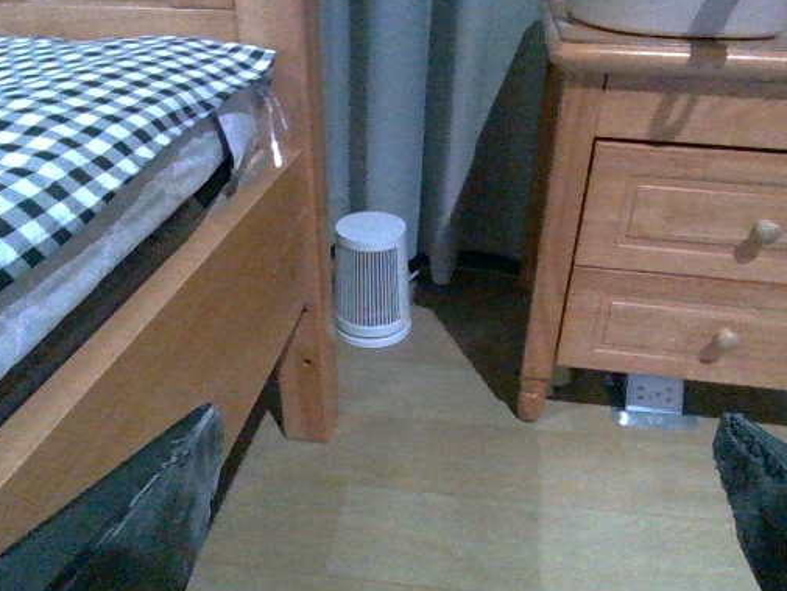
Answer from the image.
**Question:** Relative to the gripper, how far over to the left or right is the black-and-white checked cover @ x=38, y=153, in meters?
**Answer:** 0.184 m to the left, roughly.

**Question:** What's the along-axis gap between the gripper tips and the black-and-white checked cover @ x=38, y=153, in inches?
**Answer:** 8.2 in from the fingertips.

